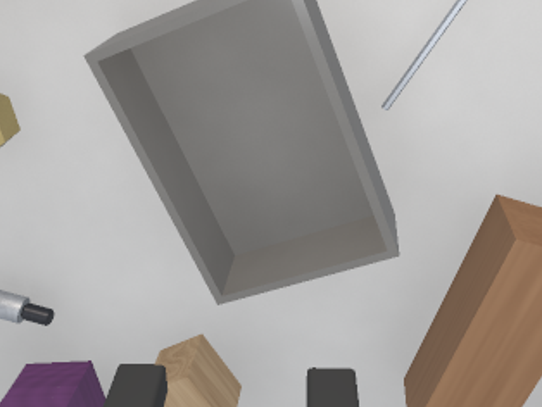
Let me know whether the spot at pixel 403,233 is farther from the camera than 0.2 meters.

Yep.

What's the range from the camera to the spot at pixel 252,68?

I'd say 0.234 meters.

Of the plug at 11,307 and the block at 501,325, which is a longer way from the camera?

The more distant is the plug.

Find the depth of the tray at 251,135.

That's 0.248 meters.

